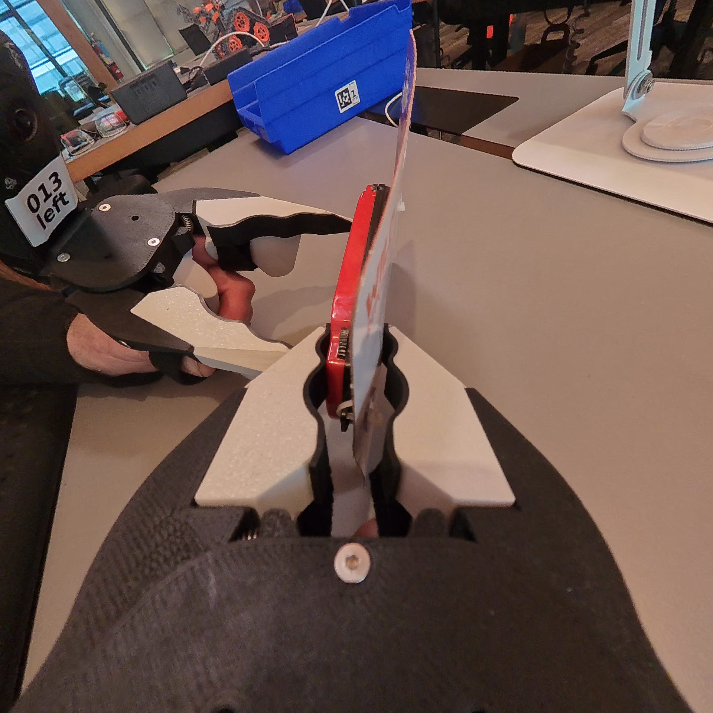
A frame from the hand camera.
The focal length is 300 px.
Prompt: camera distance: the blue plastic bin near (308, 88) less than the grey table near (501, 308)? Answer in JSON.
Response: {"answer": false}

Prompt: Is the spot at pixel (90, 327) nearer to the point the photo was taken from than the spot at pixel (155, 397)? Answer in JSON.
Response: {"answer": true}

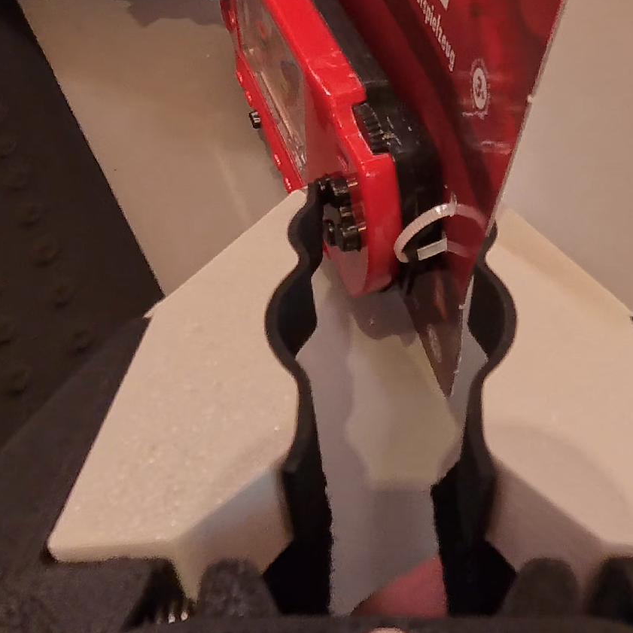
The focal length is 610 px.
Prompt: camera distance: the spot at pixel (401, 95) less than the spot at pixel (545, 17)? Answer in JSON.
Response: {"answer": false}

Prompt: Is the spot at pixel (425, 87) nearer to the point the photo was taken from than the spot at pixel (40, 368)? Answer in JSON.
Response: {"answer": true}

